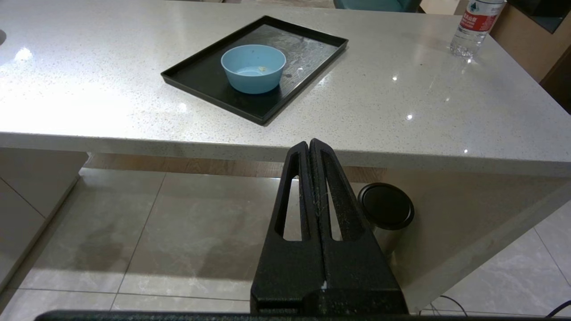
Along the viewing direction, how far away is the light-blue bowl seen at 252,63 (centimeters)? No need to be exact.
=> 60 centimeters.
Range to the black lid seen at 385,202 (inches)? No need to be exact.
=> 42 inches.
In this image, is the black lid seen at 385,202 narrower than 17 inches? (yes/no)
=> Yes.
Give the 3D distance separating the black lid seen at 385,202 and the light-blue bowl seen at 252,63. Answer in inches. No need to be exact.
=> 28 inches.
